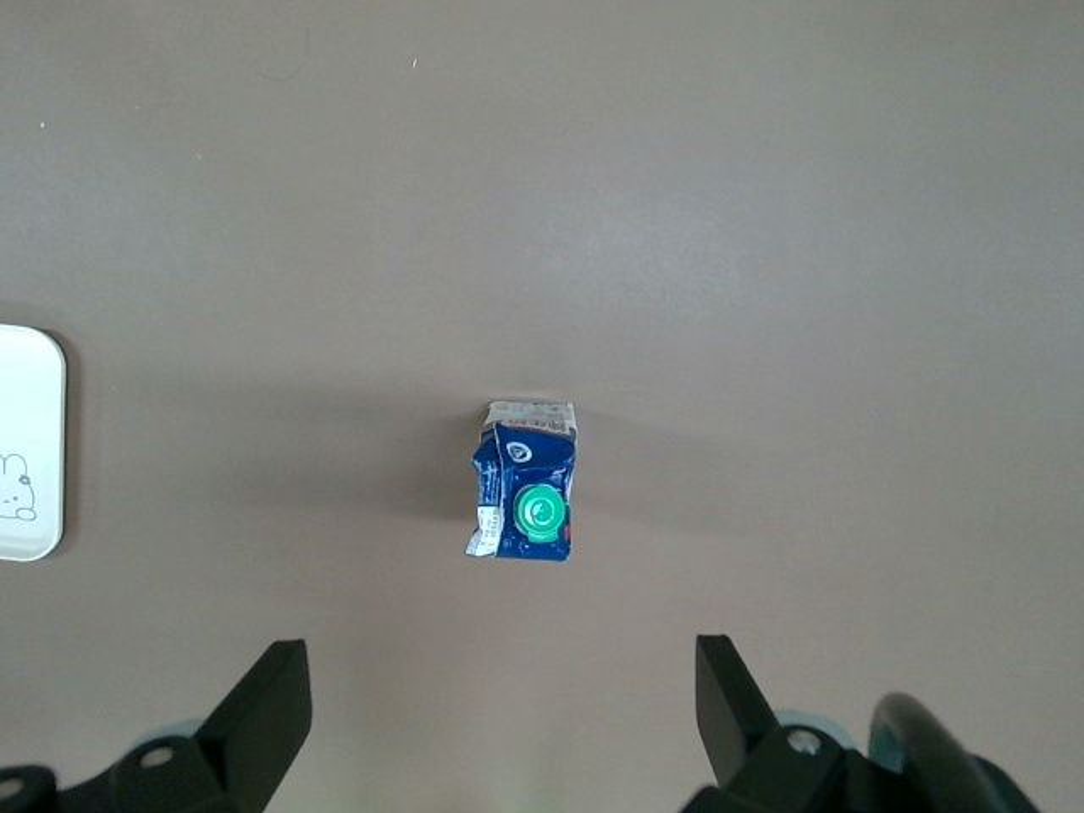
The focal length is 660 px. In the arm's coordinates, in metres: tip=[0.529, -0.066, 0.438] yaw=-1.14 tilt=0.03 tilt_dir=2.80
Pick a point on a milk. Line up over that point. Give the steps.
Milk: at (524, 485)
Going straight down, the gripper lands at: (533, 445)
Offset right in the image ≈ -0.006 m
Offset up in the image ≈ -0.022 m
Image right, in the arm's axes = (cos(yaw), sin(yaw)) = (cos(-1.14), sin(-1.14)) = (0.418, -0.909)
Image up, in the arm's axes = (-sin(yaw), cos(yaw)) = (0.909, 0.418)
Move = offset right * image right + offset up * image up = -0.006 * (0.418, -0.909) + (-0.022) * (0.909, 0.418) = (-0.023, -0.004) m
Goal = tip + move = (0.529, -0.066) + (-0.023, -0.004) = (0.506, -0.070) m
Distance to move = sqrt((-0.023)^2 + (-0.004)^2) = 0.023 m
Lined up before the move (within 0.02 m)? 0.023 >= 0.02, so no
